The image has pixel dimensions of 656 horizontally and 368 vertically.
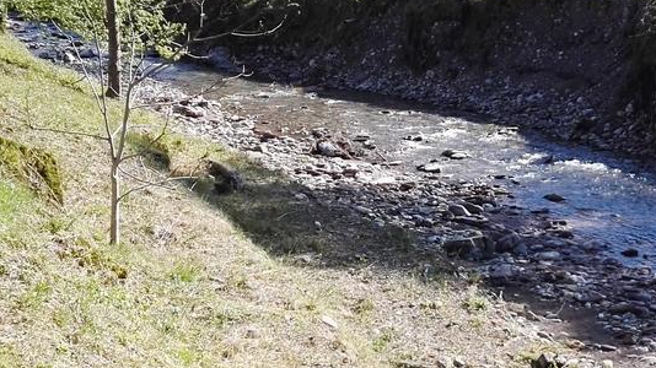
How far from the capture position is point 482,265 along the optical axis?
15716 mm

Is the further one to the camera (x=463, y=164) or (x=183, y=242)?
(x=463, y=164)

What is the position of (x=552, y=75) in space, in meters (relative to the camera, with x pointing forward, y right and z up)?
(28.63, 6.65, 3.23)

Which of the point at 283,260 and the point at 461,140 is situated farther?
the point at 461,140

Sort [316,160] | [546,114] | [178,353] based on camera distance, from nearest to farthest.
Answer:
1. [178,353]
2. [316,160]
3. [546,114]

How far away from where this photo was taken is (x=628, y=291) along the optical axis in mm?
14554

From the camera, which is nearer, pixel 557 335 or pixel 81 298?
pixel 81 298

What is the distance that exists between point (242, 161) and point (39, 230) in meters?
10.0

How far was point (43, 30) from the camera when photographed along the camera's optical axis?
26.5 m

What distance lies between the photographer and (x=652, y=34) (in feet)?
85.3

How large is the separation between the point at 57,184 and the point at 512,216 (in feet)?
29.2

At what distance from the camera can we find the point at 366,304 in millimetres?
12610

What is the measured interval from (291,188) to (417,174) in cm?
371

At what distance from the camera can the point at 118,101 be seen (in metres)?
20.3

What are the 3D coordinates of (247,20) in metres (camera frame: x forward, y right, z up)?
(40.46, -3.20, 6.66)

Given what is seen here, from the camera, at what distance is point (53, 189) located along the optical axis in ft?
41.7

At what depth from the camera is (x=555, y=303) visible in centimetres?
1417

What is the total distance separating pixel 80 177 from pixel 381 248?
463cm

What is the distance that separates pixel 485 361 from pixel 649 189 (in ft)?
34.6

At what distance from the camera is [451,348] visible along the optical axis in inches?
457

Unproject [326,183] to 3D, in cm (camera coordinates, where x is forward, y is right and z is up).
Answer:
(2020, -1, 1)

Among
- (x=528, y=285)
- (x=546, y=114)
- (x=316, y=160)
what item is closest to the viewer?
(x=528, y=285)

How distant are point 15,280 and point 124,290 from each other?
1288mm
